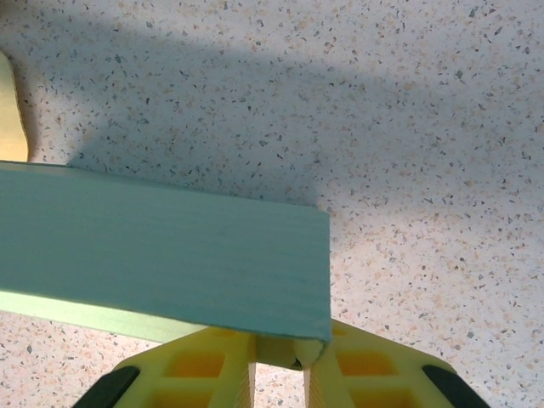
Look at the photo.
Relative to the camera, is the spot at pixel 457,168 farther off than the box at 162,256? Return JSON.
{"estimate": true}
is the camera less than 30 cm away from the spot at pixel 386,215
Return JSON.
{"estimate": true}
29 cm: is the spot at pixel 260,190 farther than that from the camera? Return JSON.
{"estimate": false}
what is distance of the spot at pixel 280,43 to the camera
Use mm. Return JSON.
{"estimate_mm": 182}
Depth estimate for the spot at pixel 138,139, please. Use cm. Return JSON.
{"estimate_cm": 19.4}
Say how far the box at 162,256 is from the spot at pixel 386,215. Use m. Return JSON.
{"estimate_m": 0.143}
